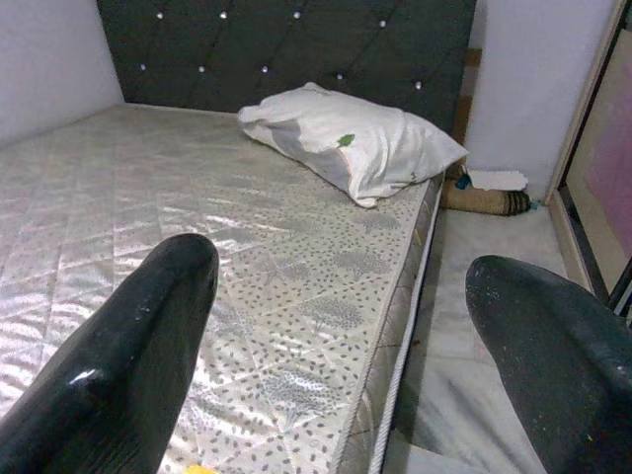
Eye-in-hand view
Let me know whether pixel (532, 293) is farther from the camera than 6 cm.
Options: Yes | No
Yes
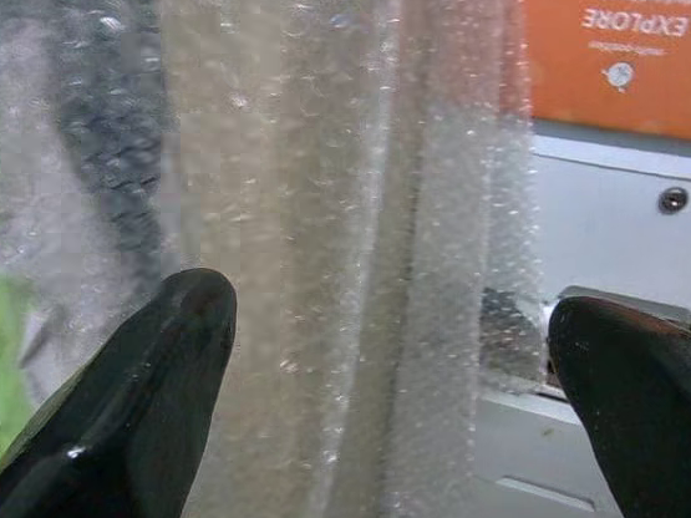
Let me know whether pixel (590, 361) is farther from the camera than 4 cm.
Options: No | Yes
Yes
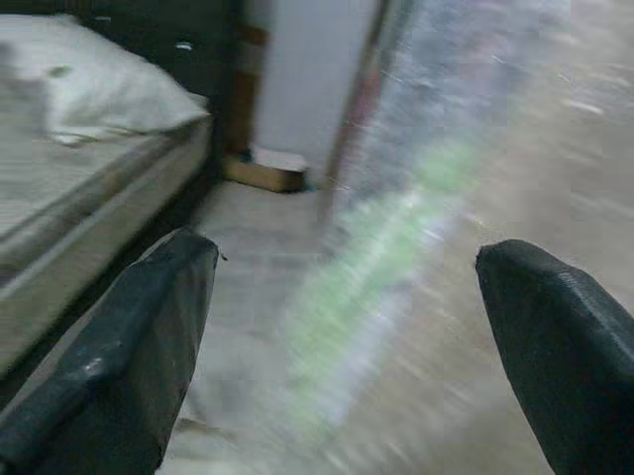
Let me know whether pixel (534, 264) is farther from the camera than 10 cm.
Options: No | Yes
No
